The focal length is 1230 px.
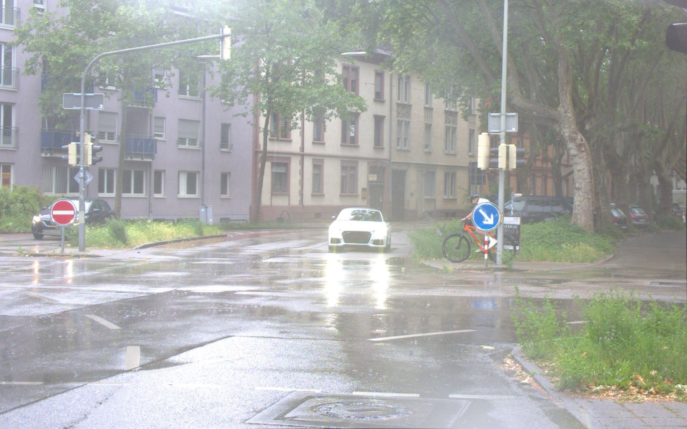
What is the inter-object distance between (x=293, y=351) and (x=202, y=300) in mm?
4980

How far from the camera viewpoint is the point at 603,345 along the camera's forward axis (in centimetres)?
1097

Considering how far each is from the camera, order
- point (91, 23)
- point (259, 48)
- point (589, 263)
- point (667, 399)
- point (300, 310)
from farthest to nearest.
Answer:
point (259, 48)
point (91, 23)
point (589, 263)
point (300, 310)
point (667, 399)

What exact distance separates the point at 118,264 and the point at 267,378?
20.9 meters

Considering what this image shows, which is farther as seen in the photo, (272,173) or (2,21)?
(272,173)

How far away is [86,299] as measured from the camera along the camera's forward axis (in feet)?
98.2

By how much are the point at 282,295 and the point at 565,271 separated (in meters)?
11.4

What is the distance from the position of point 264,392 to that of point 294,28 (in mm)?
57646

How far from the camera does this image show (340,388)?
9482mm

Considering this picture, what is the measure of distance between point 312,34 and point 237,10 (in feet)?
14.4

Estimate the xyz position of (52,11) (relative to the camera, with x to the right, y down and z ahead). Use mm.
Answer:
(-13752, -9414, 58355)

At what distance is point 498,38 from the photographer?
136ft

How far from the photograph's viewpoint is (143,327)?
98.8ft

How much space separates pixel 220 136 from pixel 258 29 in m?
7.24

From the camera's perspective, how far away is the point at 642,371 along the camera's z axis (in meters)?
9.68

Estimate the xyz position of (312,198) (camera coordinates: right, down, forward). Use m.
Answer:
(-1.80, -0.71, 77.59)

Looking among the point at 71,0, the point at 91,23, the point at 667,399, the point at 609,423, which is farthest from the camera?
the point at 71,0

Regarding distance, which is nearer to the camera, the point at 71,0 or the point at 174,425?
the point at 174,425

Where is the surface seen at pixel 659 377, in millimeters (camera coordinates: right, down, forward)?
(2476, 1292, 9528)

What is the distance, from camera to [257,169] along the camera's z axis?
7242 cm

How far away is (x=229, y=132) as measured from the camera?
7016 cm

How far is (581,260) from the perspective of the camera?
31.7 meters

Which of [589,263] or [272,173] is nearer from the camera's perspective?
[589,263]
